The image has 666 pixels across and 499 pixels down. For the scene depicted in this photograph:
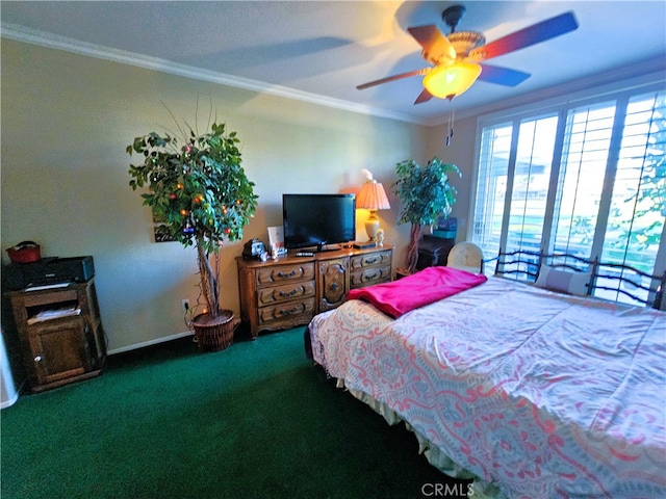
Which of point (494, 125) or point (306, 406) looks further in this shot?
point (494, 125)

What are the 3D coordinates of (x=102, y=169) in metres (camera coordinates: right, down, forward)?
(-1.90, -0.65, 2.24)

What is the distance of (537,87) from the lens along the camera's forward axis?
285 centimetres

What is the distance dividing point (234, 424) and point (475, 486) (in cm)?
135

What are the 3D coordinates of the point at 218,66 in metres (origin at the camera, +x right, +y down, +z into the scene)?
(-1.02, -1.62, 2.40)

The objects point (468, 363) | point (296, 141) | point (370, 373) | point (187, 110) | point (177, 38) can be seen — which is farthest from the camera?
point (296, 141)

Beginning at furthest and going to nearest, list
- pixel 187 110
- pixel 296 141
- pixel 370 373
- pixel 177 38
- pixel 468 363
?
1. pixel 296 141
2. pixel 187 110
3. pixel 177 38
4. pixel 370 373
5. pixel 468 363

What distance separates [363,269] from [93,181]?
2699 millimetres

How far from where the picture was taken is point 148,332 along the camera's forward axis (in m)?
2.59

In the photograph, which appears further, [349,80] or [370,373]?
[349,80]

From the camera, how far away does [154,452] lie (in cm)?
152

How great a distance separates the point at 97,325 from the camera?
2.23m

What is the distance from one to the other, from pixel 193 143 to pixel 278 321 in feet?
5.88

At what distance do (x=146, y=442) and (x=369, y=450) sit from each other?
1.30m

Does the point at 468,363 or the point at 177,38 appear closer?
the point at 468,363

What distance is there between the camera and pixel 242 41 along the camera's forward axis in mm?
1998

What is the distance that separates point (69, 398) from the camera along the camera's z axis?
6.30ft

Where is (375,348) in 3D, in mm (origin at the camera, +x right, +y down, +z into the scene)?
(251, 591, 1618)

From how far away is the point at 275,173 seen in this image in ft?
9.90

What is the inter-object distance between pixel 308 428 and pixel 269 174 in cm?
240

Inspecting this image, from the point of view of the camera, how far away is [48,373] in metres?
2.00

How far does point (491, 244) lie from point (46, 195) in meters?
4.46

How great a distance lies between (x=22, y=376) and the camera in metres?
2.03
